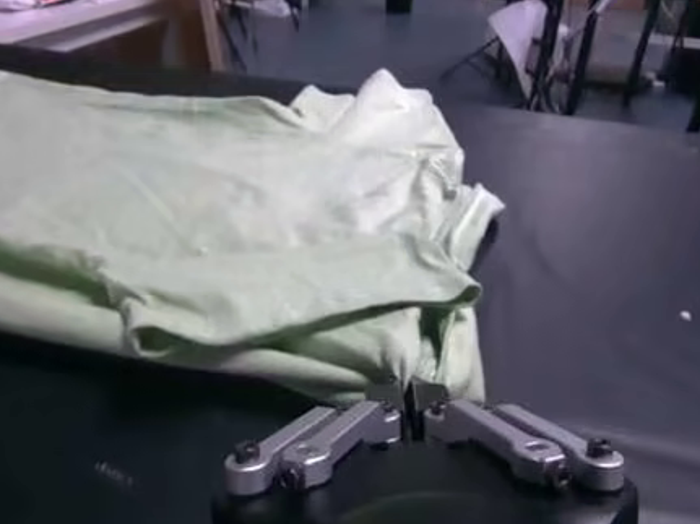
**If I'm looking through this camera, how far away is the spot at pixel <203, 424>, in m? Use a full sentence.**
The spot at pixel <203, 424> lies at roughly 0.243 meters from the camera.

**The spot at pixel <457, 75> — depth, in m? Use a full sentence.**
Relative to the camera, the spot at pixel <457, 75> sits at a depth of 3.362 meters.

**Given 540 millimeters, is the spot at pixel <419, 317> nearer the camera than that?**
Yes

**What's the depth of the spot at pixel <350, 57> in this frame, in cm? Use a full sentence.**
The z-distance from the camera to the spot at pixel <350, 57> is 361.4 centimeters.

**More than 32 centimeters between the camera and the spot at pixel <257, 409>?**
No

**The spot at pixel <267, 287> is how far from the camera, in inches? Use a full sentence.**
In camera coordinates, the spot at pixel <267, 287> has a depth of 9.8 inches.

